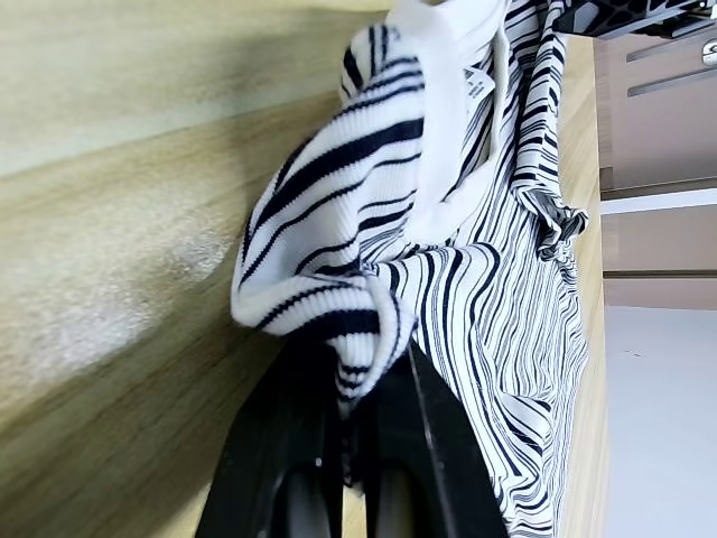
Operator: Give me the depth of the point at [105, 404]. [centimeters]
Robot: 6.3
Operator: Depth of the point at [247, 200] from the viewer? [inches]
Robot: 3.0
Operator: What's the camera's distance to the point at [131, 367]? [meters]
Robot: 0.066
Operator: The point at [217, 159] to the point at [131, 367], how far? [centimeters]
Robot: 4.6
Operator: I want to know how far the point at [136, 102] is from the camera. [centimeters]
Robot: 6.5
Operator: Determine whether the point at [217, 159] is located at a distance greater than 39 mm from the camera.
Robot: yes
